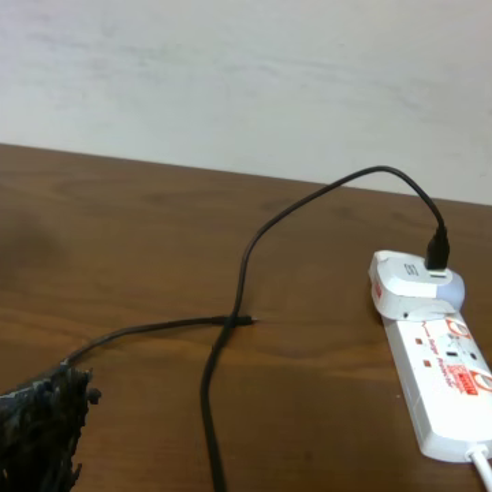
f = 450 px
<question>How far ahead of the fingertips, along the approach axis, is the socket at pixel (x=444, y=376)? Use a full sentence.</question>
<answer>The remaining forward travel before the fingers are even with the socket at pixel (x=444, y=376) is 15.9 centimetres.</answer>
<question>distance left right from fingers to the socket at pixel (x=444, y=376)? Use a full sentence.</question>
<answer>To line the gripper up with the socket at pixel (x=444, y=376), it needs to move 9.7 centimetres to the right.</answer>
